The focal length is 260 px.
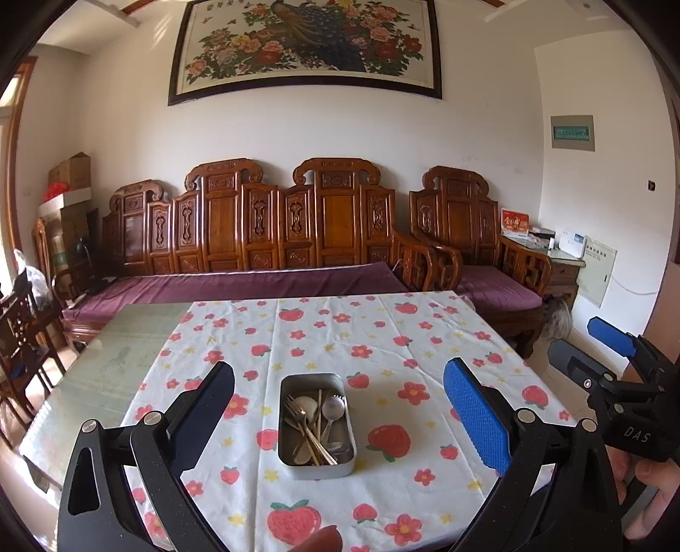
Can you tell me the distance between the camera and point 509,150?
146.2 centimetres

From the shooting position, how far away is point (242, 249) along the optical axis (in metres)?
1.474

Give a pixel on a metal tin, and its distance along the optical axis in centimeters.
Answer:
(316, 464), 34.8 centimeters

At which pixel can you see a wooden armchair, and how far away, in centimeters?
[476,246], 160.6 centimeters

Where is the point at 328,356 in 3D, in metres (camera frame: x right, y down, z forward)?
(-0.027, 0.169, 0.639)

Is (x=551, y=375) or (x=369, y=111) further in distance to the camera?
(x=369, y=111)

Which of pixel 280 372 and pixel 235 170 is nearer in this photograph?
pixel 280 372

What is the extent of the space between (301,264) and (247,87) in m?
1.195

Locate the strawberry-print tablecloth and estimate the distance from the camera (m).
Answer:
(382, 339), 0.708 m

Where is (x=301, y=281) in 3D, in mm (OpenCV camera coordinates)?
(-197, -37, 1329)

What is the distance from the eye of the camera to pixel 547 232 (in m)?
1.526

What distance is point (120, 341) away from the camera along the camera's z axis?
0.616 meters

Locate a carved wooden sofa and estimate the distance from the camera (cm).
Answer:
[263,238], 147.9 cm

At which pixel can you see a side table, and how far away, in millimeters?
(561, 263), 1232 millimeters

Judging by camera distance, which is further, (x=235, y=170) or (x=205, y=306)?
(x=235, y=170)

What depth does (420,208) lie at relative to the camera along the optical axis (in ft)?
5.065

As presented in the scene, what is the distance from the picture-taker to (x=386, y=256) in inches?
62.15

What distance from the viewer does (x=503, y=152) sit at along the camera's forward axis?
1469 mm

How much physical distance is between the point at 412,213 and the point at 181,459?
5.437 feet

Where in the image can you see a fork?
(297, 410)

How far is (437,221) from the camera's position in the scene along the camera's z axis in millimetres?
1563

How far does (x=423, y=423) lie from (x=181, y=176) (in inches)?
70.59

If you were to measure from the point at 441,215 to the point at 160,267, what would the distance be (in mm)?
1874
